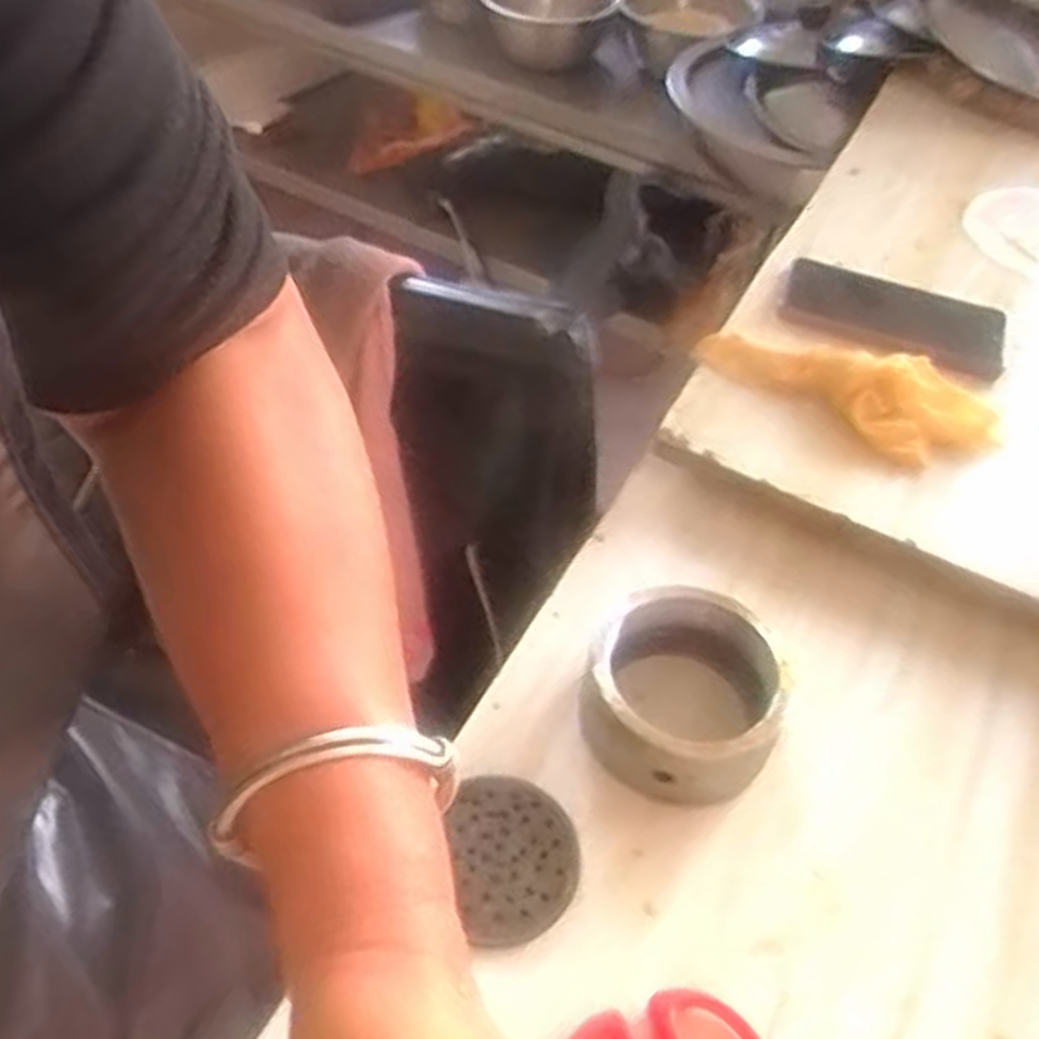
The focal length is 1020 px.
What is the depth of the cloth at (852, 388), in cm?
68.8
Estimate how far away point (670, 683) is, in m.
0.507
